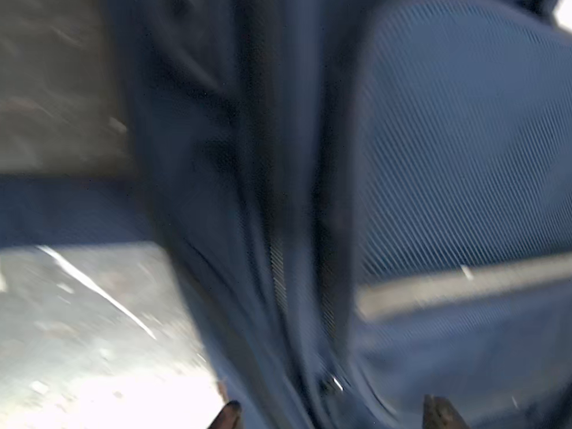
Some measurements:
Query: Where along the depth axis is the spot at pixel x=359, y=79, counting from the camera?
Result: ~11.9 cm.
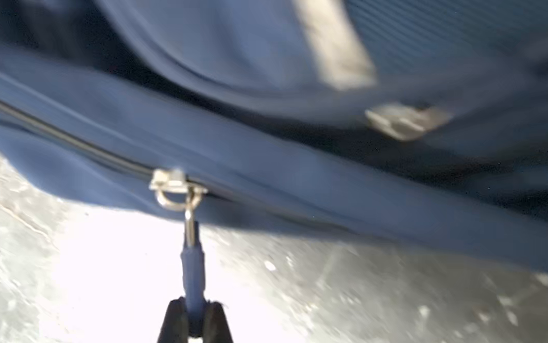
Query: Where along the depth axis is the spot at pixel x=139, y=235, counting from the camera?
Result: ~17.6 cm.
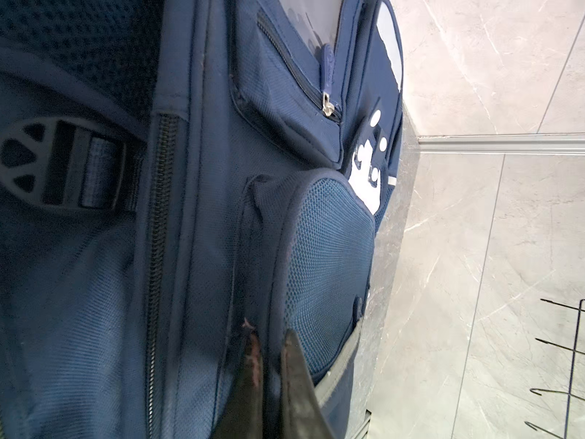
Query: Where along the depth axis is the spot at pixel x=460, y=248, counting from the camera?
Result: ~67.6 cm.
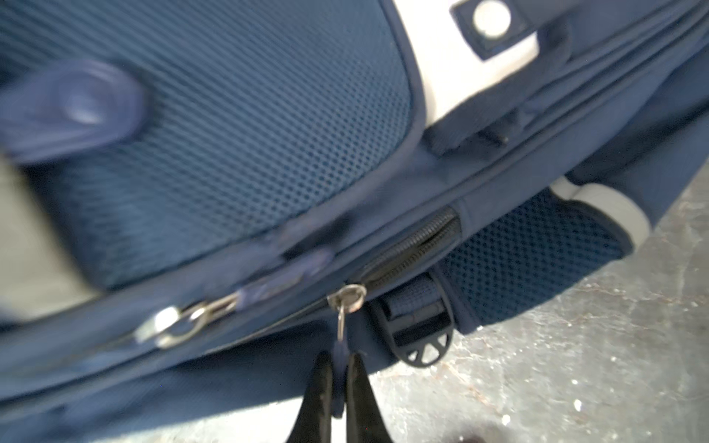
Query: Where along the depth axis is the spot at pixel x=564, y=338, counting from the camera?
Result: ~16.9 cm.
